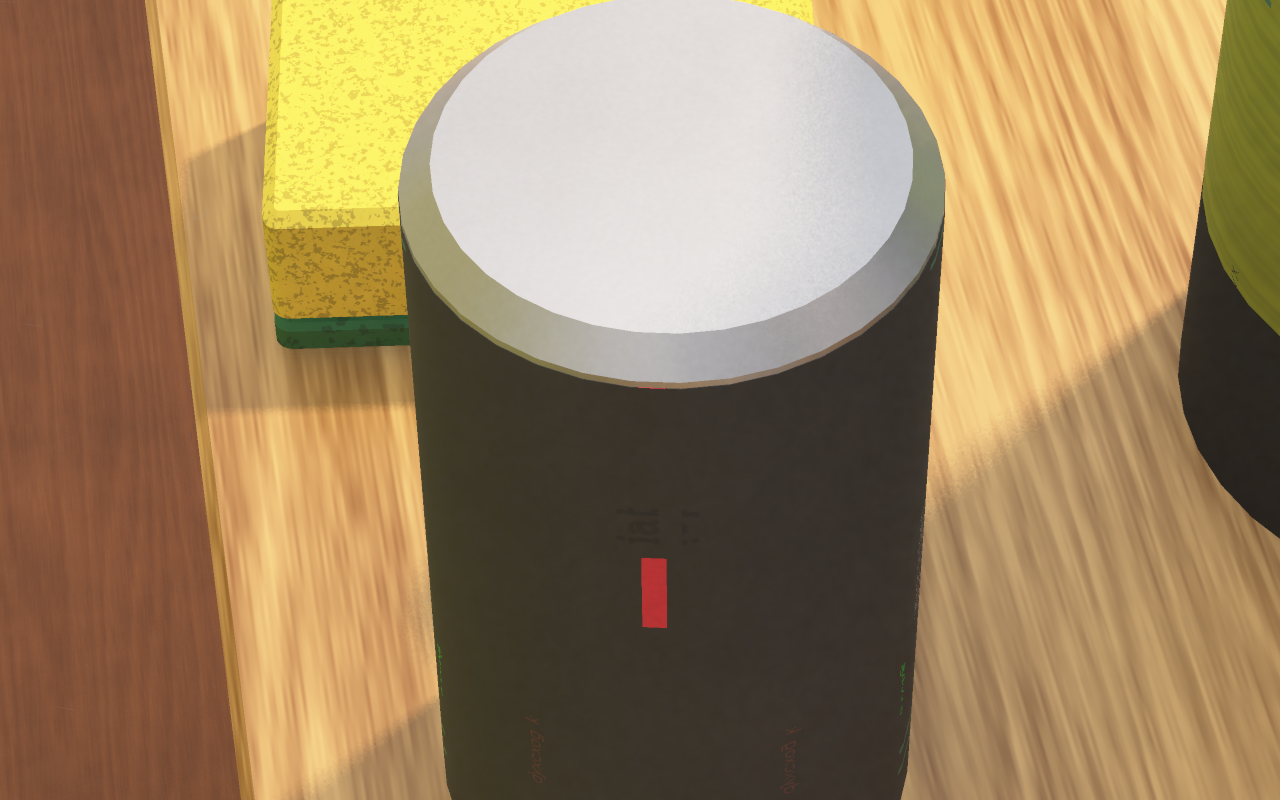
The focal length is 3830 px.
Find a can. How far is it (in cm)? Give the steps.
Location: (673, 405)
Edges: (415, 400), (931, 400)
Span in the image = 931 - 415 = 516 px
Physical span: about 6.4 cm
Depth = focal length * physical span / span in the image = 3830 * 6.4 / 516 = 47.5 cm
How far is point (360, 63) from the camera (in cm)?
60.5
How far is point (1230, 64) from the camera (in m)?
0.540
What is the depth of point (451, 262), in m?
0.449
